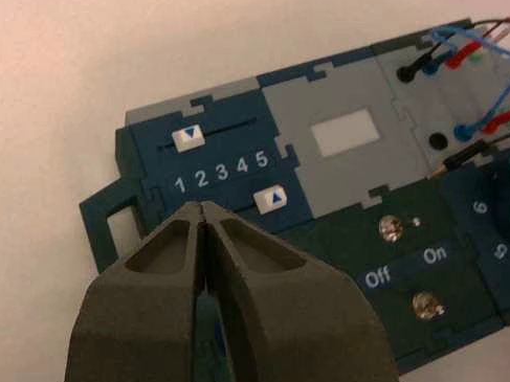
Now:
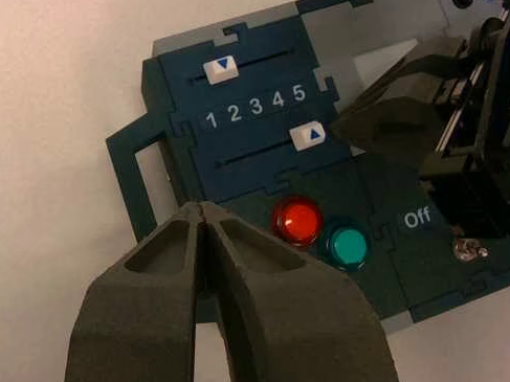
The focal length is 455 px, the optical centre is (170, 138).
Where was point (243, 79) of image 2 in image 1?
[209, 146]
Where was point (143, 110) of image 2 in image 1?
[116, 175]
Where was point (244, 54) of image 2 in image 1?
[210, 124]
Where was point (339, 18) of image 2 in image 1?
[297, 91]
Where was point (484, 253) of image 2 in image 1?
[442, 311]
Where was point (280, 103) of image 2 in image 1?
[244, 168]
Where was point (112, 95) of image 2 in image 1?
[88, 162]
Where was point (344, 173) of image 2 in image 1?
[306, 235]
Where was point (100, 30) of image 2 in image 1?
[77, 101]
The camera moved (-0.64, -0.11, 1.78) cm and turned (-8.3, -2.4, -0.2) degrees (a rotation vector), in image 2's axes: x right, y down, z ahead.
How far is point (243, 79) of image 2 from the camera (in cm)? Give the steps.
Match in image 1: (209, 146)
Lens distortion: small
Without the rotation = (209, 146) rotated by (8.3, 2.4, 0.2) degrees = (229, 80)
Shift in x = 229 - 243 = -14 px
Pixels from centre = 229 - 170 = 59 px
Depth = (focal length * move right - pixels from centre * move ahead) / shift = (455 * (-0.64) - 59 * 1.78) / (-14) = (-291.2 - 105.02) / (-14) = -396.22 / (-14) = 28.3 cm
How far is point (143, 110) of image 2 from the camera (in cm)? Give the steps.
Match in image 1: (116, 175)
Lens distortion: small
Without the rotation = (116, 175) rotated by (8.3, 2.4, 0.2) degrees = (135, 109)
Shift in x = 135 - 143 = -8 px, too small to triangulate
Estimated depth ≈ 36.7 cm
